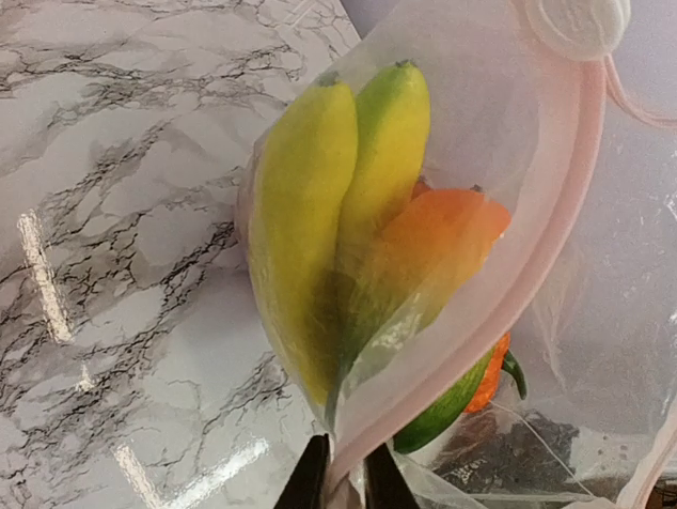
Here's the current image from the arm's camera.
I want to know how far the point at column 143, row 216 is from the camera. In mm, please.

The depth is 233mm.

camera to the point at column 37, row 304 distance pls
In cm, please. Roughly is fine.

17cm or so.

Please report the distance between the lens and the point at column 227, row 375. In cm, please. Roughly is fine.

Looks like 25cm.

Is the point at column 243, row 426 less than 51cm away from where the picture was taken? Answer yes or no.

yes

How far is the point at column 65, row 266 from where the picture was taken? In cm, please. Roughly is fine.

Depth: 19cm.

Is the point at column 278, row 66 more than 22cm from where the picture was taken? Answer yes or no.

yes

